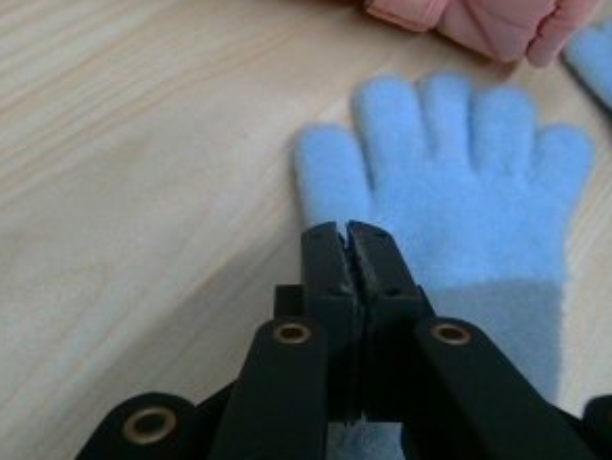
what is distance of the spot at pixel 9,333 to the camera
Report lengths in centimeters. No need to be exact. It's roughly 10 cm from the lens.
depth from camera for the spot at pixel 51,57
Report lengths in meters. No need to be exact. The depth is 0.13 m.
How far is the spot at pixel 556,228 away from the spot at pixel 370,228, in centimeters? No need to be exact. Roughly 7 cm.
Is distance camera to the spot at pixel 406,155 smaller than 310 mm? yes
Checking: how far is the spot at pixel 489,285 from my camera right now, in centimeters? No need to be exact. Looks like 11 cm.
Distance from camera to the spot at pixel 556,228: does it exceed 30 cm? no
